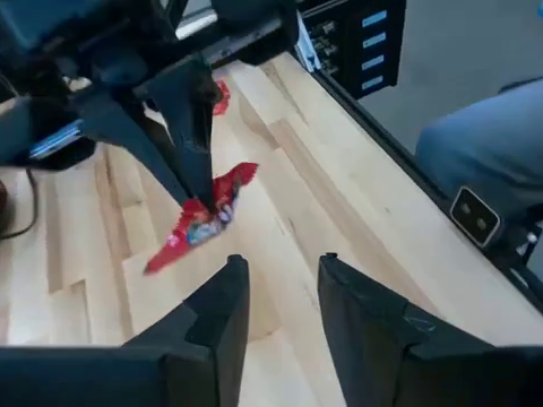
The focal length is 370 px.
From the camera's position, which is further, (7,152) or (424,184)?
(424,184)

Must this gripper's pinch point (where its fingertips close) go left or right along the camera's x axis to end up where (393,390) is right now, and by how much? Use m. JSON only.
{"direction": "right", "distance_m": 0.017}

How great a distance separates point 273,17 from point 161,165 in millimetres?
97

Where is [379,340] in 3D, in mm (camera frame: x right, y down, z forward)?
(19, 25, 67)

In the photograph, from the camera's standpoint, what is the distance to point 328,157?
430mm

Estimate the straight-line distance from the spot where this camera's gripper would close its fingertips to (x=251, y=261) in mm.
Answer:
259

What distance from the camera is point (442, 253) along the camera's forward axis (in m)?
0.337

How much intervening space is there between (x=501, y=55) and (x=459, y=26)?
0.298 meters

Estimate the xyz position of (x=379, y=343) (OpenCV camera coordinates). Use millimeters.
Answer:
(19, 25, 67)

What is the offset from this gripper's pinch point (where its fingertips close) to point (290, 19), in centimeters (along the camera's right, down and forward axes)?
(0.6, -11.7, 8.4)

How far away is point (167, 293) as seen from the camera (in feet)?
1.180

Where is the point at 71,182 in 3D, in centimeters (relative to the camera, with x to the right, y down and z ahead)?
(-27.2, -2.9, 48.2)

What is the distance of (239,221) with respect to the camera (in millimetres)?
397

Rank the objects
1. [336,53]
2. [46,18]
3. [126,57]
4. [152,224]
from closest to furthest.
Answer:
[46,18]
[126,57]
[152,224]
[336,53]

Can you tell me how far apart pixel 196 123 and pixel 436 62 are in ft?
6.023

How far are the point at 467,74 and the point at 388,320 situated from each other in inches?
74.50

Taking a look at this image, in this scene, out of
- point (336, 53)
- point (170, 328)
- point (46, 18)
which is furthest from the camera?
point (336, 53)

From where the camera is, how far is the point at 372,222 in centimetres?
36.9

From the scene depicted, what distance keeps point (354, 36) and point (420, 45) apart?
1.410 meters

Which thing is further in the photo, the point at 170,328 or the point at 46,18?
the point at 46,18

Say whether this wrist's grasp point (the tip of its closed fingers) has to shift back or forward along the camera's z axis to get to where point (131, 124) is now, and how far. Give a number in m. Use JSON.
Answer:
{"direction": "forward", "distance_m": 0.082}

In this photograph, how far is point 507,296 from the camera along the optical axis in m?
0.305

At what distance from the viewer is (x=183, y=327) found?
0.063 meters

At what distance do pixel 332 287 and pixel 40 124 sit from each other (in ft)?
0.611

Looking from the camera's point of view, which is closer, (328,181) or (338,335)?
(338,335)

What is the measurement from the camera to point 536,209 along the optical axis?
305mm

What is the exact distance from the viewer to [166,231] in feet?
1.331
